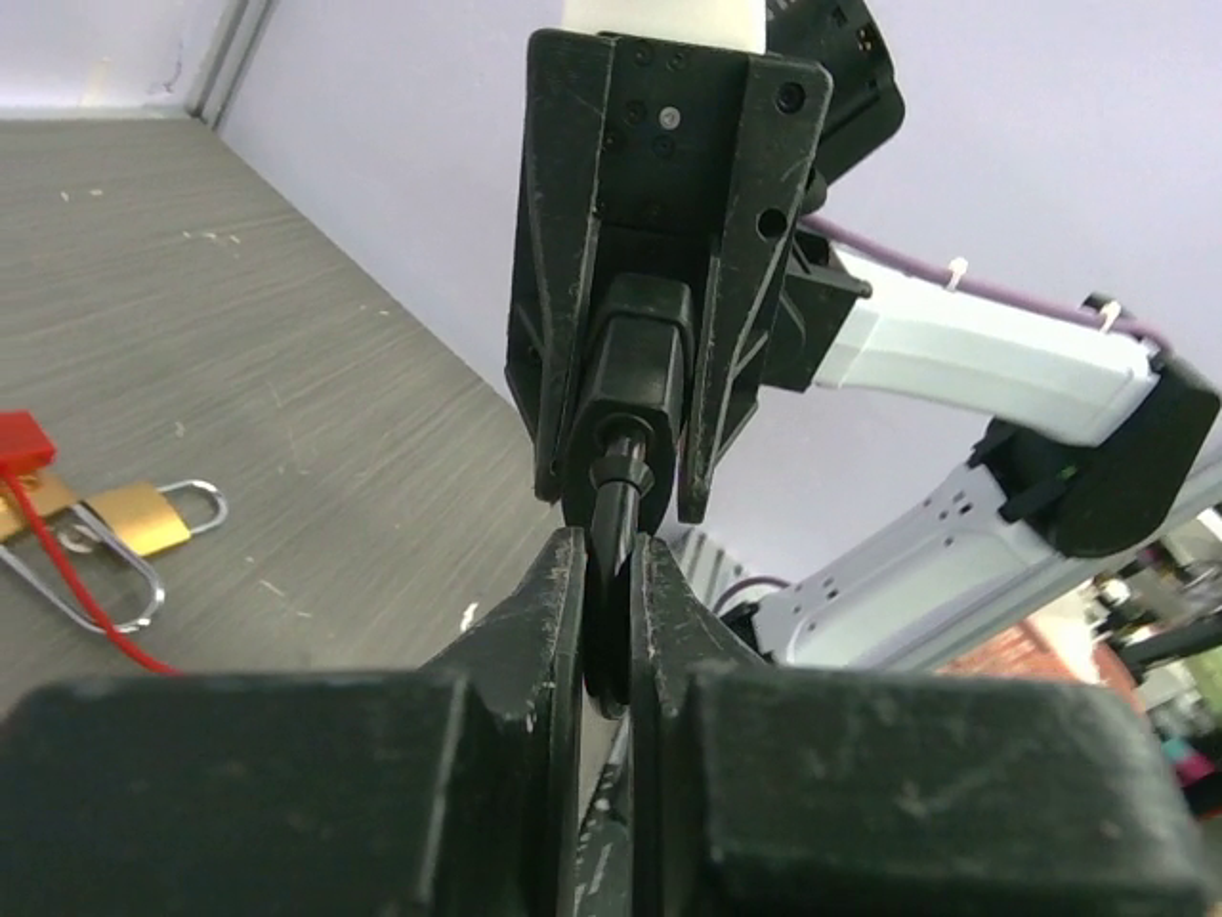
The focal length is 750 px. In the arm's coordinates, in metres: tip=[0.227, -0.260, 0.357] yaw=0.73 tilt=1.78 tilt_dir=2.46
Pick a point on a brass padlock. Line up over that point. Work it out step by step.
Brass padlock: at (48, 491)
Spot straight below the gripper: (599, 547)
Gap right in the picture ≈ -0.160 m
Gap up in the picture ≈ 0.220 m
Picture right, in the arm's axes = (cos(yaw), sin(yaw)) = (cos(0.73), sin(0.73)) = (0.745, 0.667)
Picture up, in the arm's axes = (-sin(yaw), cos(yaw)) = (-0.667, 0.745)
Move = gap right × picture right + gap up × picture up = -0.160 × (0.745, 0.667) + 0.220 × (-0.667, 0.745) = (-0.266, 0.057) m
Goal = tip + move = (0.227, -0.260) + (-0.266, 0.057) = (-0.039, -0.203) m
Length of the move = √((-0.266)² + 0.057²) = 0.272 m
Lined up before the move (within 0.02 m)? 0.272 ≥ 0.02, so no
